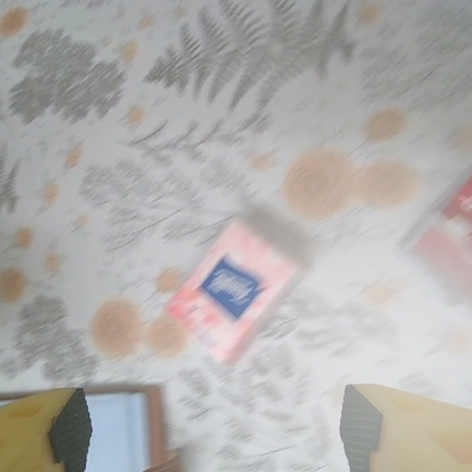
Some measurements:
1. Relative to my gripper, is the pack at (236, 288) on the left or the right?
right
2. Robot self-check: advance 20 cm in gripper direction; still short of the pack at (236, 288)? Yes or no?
No
